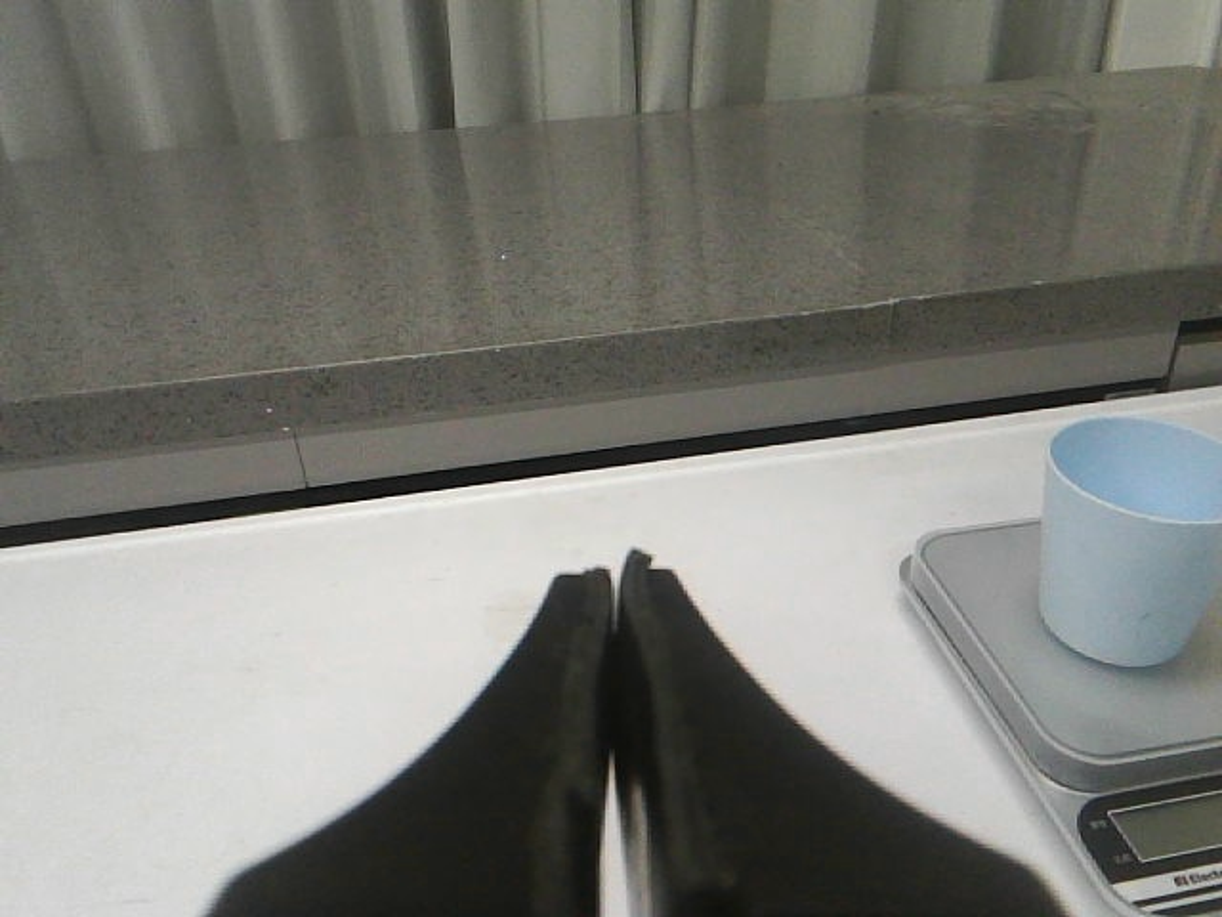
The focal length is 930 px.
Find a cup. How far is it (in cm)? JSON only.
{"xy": [1131, 530], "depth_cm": 34.7}
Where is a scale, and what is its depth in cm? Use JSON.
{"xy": [1117, 746], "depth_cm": 35.9}
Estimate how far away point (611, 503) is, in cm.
57.1
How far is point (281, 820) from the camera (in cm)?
38.4
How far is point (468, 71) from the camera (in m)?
1.08
